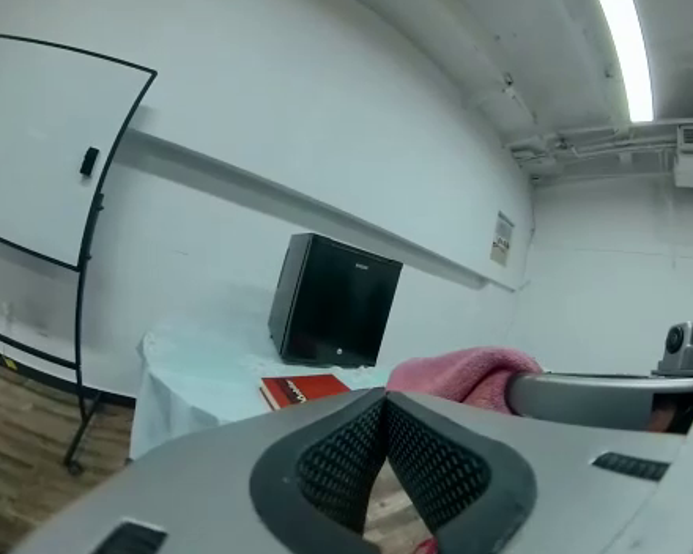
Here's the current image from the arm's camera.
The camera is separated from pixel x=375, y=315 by 3 ft.
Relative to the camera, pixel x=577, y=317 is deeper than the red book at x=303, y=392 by 4 ft.
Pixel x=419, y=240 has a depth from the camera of 5 ft.
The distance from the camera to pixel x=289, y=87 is 4 ft.
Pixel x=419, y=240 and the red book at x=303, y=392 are 4 ft apart.
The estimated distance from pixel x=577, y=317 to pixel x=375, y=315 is 8 ft.
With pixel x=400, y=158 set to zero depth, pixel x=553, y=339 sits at 2 ft.
